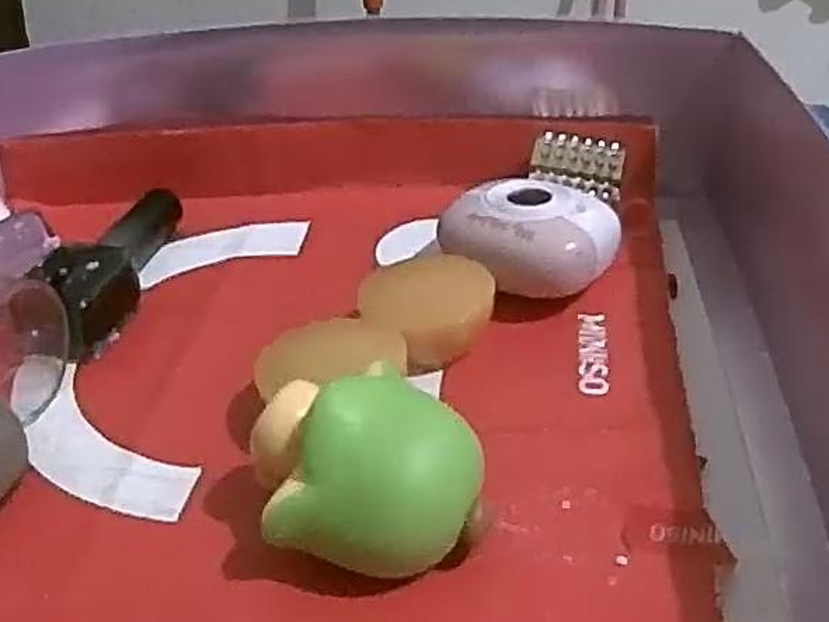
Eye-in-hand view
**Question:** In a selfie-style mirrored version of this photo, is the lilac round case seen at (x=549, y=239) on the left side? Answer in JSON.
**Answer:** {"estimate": "yes"}

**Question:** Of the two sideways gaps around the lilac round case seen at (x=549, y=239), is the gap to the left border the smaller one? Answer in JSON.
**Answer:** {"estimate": "no"}

